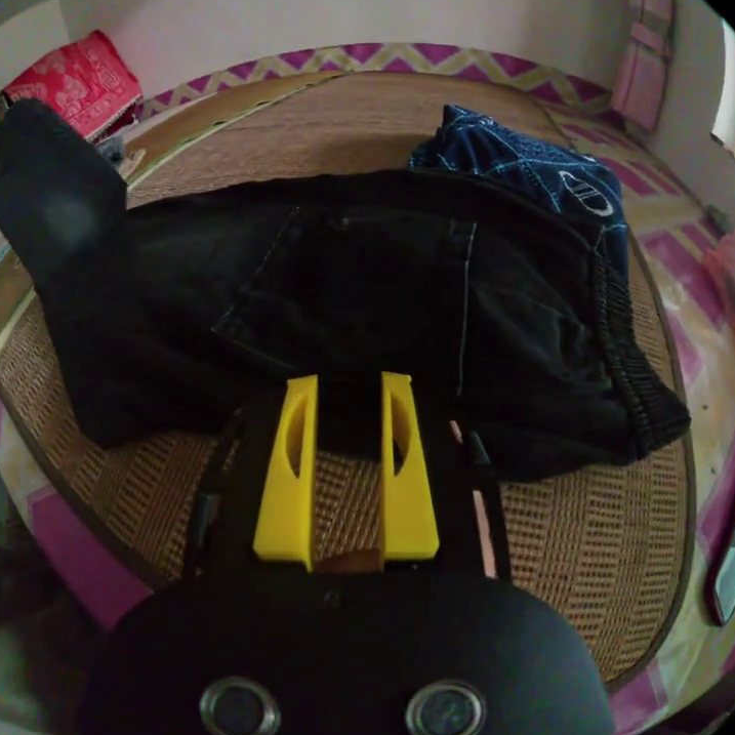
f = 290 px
When the point at (111, 535) and the point at (116, 466) are compared by camera distance, the farther is the point at (116, 466).
The camera's distance to the point at (340, 482) comes out to 21 centimeters.
A straight line from the point at (128, 518) to the point at (354, 168) would be 58 centimeters long.
Comparing the point at (540, 542) and the point at (354, 168), the more distant object is the point at (354, 168).
The direct distance between the point at (540, 542) and the point at (116, 466) works out to 38 centimeters.
The camera is separated from the point at (128, 518) by 19 centimeters.
